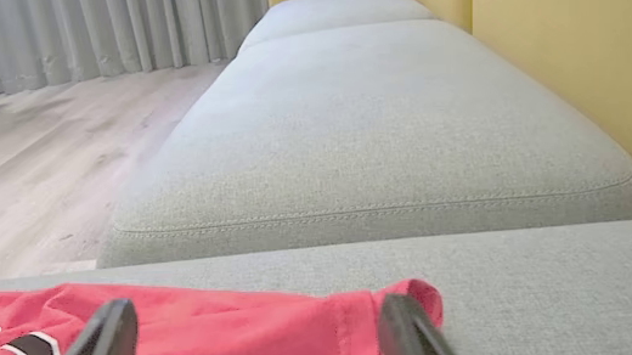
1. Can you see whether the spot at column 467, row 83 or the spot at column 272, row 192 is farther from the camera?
the spot at column 467, row 83
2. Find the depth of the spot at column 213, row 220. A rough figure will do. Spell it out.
five hundred seventy-eight millimetres
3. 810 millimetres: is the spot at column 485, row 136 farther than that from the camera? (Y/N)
N
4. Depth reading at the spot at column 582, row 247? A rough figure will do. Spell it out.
three hundred eighty-four millimetres
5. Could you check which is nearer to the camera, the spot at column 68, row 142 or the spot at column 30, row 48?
the spot at column 68, row 142
